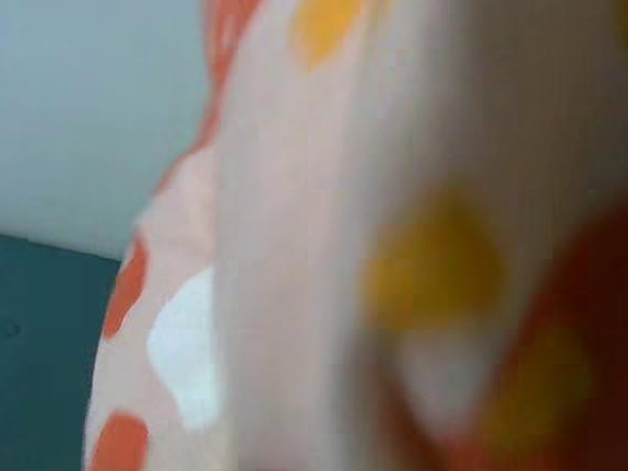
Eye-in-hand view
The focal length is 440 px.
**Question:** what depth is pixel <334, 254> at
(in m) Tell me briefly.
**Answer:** The depth is 0.074m.

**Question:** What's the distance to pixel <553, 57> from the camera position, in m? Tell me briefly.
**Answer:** It's roughly 0.068m from the lens.

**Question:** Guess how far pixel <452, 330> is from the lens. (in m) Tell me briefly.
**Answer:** About 0.068m.

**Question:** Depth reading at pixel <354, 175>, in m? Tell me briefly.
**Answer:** It's roughly 0.073m from the lens.

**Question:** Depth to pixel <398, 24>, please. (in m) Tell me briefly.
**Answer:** Roughly 0.074m.

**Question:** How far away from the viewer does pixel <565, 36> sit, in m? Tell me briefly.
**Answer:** The depth is 0.068m.

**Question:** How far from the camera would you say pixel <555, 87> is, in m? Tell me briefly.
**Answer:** I'd say 0.068m.

